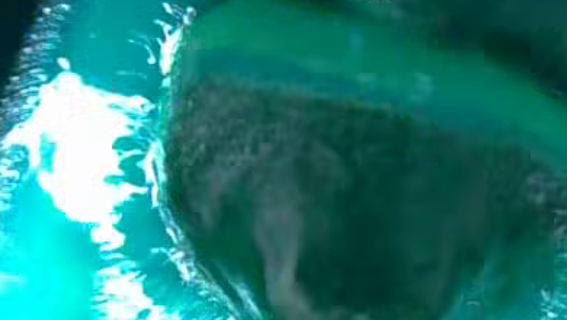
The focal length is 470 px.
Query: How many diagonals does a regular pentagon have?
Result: A regular pentagon has five diagonals.
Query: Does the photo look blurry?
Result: Yes, it does
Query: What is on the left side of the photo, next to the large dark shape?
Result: A bright white patch on turquoise
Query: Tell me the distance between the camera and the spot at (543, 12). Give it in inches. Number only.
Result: 2.7
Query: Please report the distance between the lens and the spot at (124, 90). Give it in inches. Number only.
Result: 3.1
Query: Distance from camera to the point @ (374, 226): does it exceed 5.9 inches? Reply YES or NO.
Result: NO.
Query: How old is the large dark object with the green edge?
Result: Can't tell from the photo
